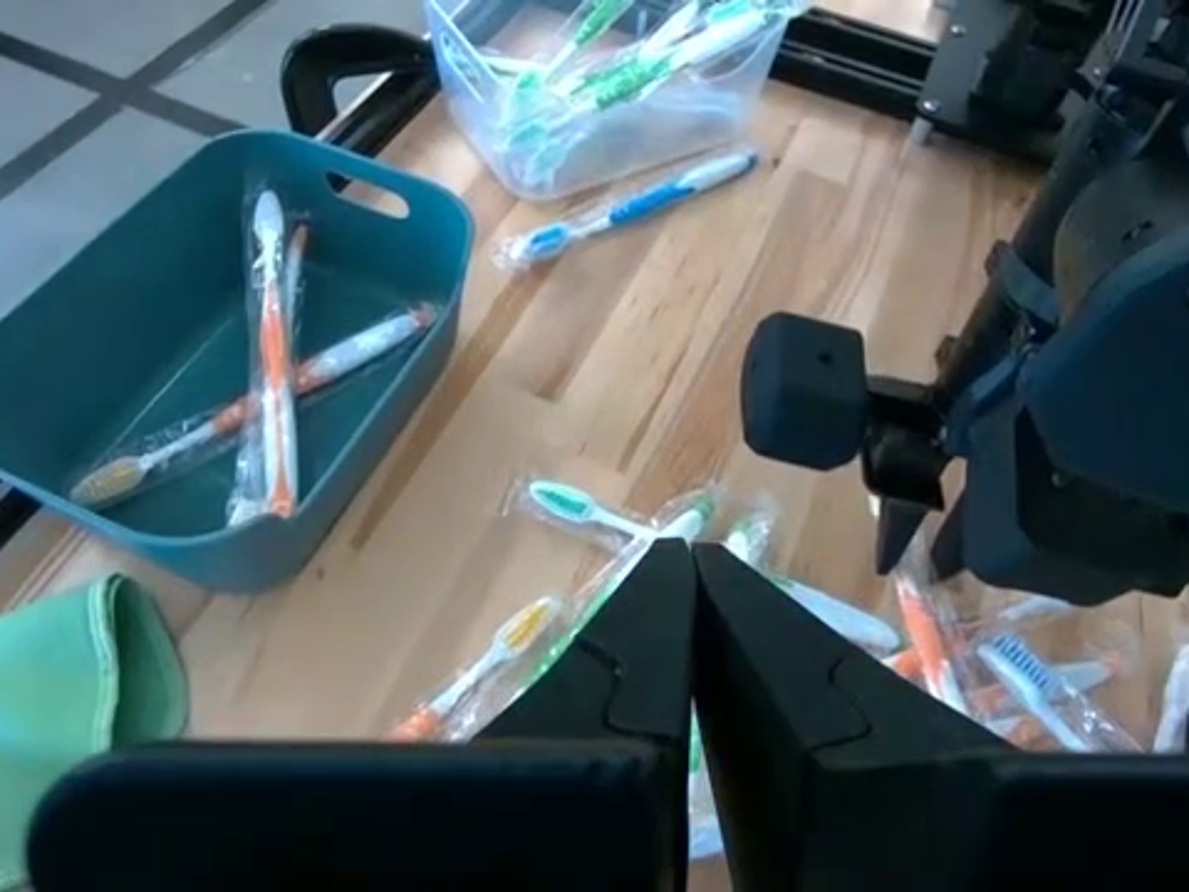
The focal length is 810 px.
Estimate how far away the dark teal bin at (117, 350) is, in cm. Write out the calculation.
True size ≈ 15.1 cm
Opposite edges: (92, 243), (384, 447)
Size in the image = √((384 − 92)² + (447 − 243)²) = 356 px
Distance = focal length × true size ÷ size in the image = 810 × 15.1 ÷ 356 = 34.4 cm
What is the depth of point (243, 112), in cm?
182.5
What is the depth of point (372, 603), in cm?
34.4
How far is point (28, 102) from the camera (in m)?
1.789
